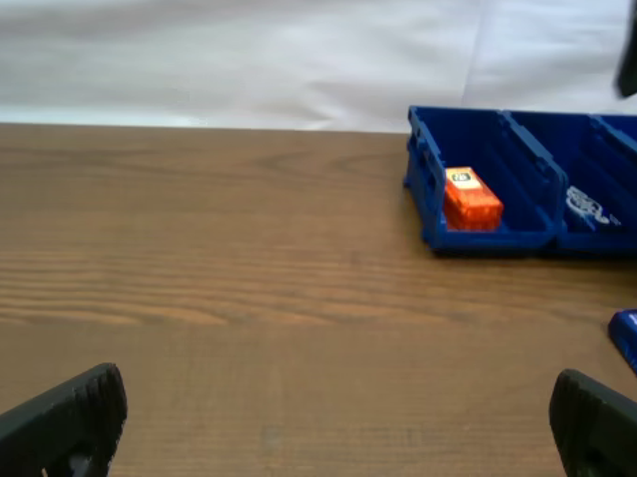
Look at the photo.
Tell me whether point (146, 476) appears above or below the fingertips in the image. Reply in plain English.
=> Point (146, 476) appears below the fingertips in the image.
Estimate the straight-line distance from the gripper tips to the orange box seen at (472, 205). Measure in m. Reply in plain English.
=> Right now, the orange box is 0.31 meters from the gripper tips.
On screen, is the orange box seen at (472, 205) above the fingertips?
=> Yes.
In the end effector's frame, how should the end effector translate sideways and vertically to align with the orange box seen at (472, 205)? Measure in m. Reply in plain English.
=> Aligning the claw with the orange box seen at (472, 205) in the gripper frame takes 0.10 meters to the right and 0.07 meters down.
